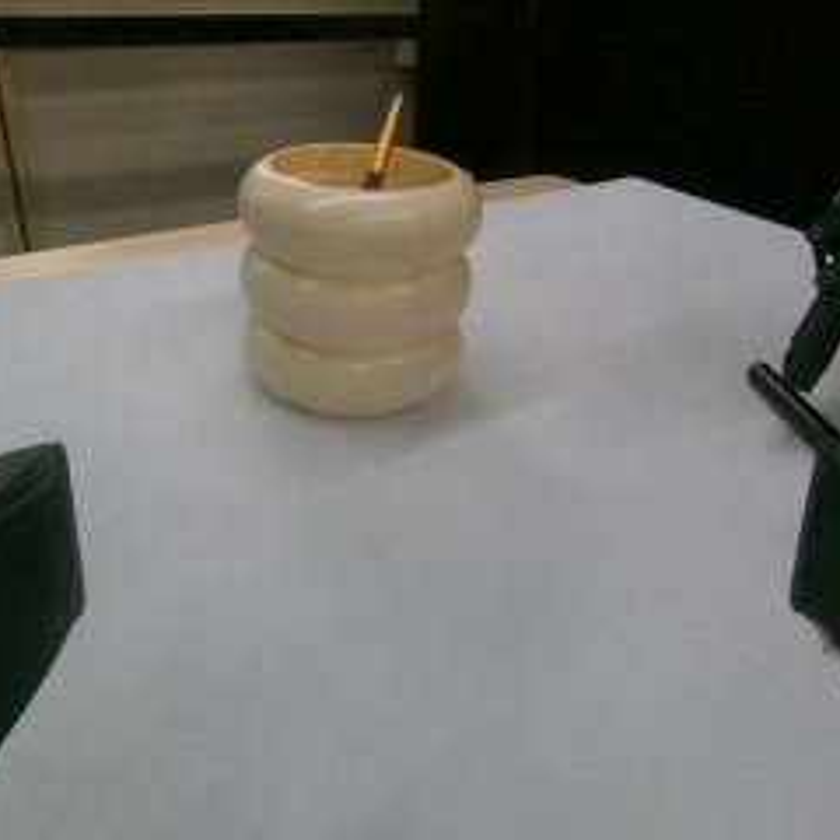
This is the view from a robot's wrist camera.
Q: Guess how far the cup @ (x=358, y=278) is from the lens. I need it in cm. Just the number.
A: 29.6
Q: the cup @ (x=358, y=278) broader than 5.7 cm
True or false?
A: true
